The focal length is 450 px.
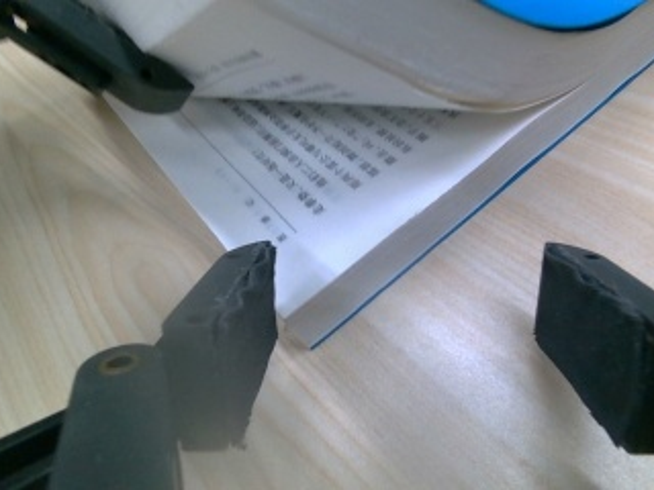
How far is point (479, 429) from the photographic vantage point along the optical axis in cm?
10.0

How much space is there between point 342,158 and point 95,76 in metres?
0.077

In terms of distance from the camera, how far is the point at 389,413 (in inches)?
4.21

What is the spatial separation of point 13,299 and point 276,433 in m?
0.103

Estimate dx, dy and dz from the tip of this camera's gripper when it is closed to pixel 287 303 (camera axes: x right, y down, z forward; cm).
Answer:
(-2.9, 0.9, 0.9)

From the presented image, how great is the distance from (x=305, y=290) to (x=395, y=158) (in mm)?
50

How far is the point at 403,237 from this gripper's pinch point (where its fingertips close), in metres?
0.015

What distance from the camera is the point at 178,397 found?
0.070 metres

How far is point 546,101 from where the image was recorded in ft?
0.422

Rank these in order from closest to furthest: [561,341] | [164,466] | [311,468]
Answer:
[164,466], [561,341], [311,468]

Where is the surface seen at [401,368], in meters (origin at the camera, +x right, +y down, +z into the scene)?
(0.019, 0.032, 0.112)

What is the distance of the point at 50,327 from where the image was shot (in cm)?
14.3

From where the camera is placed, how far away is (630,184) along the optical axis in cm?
12.6

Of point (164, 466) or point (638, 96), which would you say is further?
point (638, 96)

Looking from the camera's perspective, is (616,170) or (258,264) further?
(616,170)

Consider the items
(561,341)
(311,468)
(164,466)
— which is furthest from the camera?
(311,468)

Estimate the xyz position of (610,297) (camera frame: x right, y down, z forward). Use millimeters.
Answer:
(46, 8, 68)

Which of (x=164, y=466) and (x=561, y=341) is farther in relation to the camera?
(x=561, y=341)

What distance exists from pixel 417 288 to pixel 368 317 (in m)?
0.016

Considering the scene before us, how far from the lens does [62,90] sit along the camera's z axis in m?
0.219

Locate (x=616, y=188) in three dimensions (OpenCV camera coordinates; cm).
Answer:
(8.7, -1.7, 12.6)

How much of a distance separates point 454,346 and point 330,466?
4.2cm

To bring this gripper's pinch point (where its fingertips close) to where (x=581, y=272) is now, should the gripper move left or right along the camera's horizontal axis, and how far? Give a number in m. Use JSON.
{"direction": "right", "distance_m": 0.027}

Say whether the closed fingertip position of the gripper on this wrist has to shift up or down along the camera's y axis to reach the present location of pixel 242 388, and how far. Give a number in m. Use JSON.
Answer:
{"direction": "down", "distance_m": 0.018}

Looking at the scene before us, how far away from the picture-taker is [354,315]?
123 mm

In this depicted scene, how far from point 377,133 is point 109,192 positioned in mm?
102

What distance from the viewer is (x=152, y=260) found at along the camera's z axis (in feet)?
0.490
